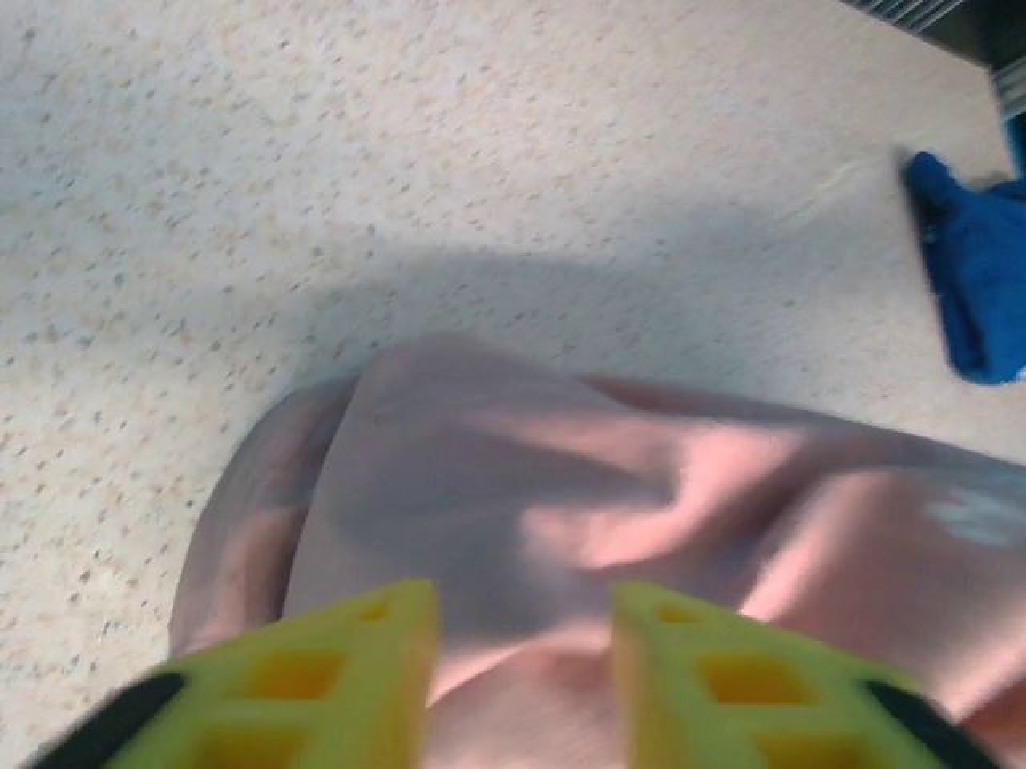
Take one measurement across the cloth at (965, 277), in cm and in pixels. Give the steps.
True span ≈ 14.7 cm
Endpoints: (965, 189), (965, 377)
Span in the image = 377 - 189 = 188 px
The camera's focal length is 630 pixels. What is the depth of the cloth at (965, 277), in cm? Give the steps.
Depth = focal length × true span / span in the image = 630 × 14.7 / 188 = 49.3 cm
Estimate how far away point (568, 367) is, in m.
0.31
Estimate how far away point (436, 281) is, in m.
0.28
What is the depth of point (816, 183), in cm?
44.8
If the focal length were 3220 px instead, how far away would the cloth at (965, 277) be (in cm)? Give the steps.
Depth = focal length × true span / span in the image = 3220 × 14.7 / 188 = 251.8 cm
